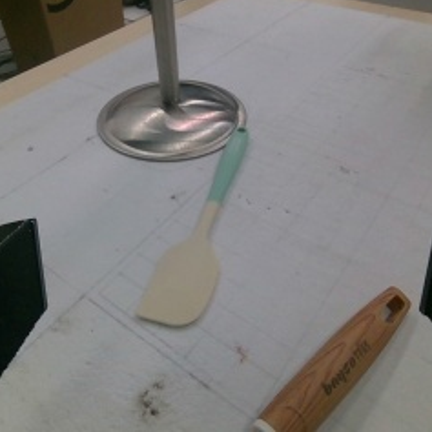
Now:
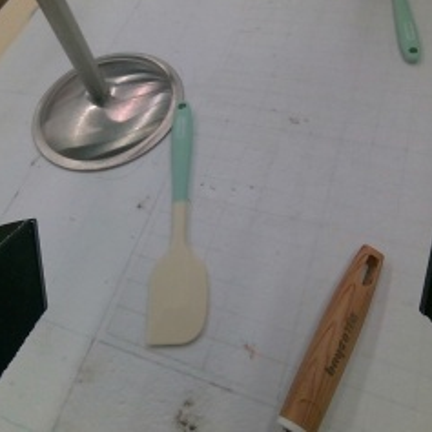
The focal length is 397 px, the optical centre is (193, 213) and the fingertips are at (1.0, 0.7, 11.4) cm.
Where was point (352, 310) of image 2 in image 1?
[366, 339]
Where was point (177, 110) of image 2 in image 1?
[236, 133]
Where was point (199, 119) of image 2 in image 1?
[254, 146]
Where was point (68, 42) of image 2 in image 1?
[162, 59]
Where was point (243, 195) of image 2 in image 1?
[276, 216]
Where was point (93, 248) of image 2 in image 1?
[116, 219]
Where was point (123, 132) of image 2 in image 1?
[179, 138]
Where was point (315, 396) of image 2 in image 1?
[304, 408]
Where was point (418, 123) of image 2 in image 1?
out of view
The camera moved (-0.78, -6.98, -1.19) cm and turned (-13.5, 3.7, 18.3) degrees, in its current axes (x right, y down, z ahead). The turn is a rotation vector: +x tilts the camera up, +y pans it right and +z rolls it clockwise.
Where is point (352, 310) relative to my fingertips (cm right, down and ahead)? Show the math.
Match in image 1: (366, 339)
Lens distortion: small
Corrected for the turn = (366, 339) rotated by (13.5, -3.7, -18.3) degrees = (347, 189)
Parallax in y = 189 − 310 = -121 px
Pixels from centre = 189 − 213 = -24 px
Depth = (focal length × move down − pixels from centre × move ahead) / parallax = (397 × (-6.98) − (-24) × (-1.19)) / (-121) = (-2771.06 − 28.56) / (-121) = -2799.62 / (-121) = 23.1 cm
Right of the camera = (x − centre x) × depth / focal length = (352 − 193) × 23.1 / 397 = 9.3 cm
Down from the camera = (y − centre y) × depth / focal length = (310 − 213) × 23.1 / 397 = 5.6 cm
Offset = (right, down, depth) − fingertips = (9.3, 5.6, 23.1) − (1.0, 0.7, 11.4) = (8.3, 4.9, 11.7) cm
Would closing now pinch that exact spot? no
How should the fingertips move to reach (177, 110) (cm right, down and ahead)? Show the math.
Match in image 1: (236, 133)
Lens distortion: small
Corrected for the turn = (236, 133) rotated by (13.5, -3.7, -18.3) degrees = (168, 24)
Parallax in y = 24 − 110 = -86 px
Pixels from centre = 24 − 213 = -189 px
Depth = (focal length × move down − pixels from centre × move ahead) / parallax = (397 × (-6.98) − (-189) × (-1.19)) / (-86) = (-2771.06 − 224.91) / (-86) = -2995.97 / (-86) = 34.8 cm
Right of the camera = (x − centre x) × depth / focal length = (177 − 193) × 34.8 / 397 = -1.4 cm
Down from the camera = (y − centre y) × depth / focal length = (110 − 213) × 34.8 / 397 = -9.0 cm
Offset = (right, down, depth) − fingertips = (-1.4, -9.0, 34.8) − (1.0, 0.7, 11.4) = (-2.4, -9.7, 23.4) cm
Would closing now pinch that exact spot? no
